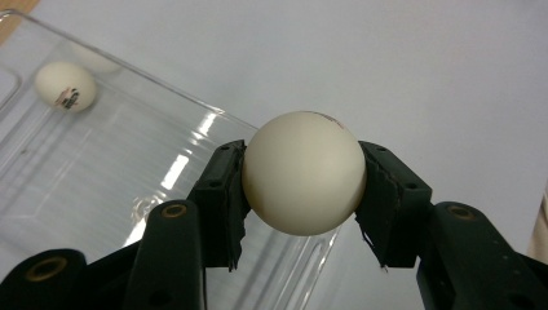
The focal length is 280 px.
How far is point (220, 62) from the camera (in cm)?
26.4
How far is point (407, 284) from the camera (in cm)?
22.3
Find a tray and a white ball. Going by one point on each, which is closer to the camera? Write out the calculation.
Tray: at (96, 163), depth: about 23.8 cm
White ball: at (65, 87), depth: about 21.4 cm
Comparison: 21.4 < 23.8
Closer: white ball
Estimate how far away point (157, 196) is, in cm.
23.3
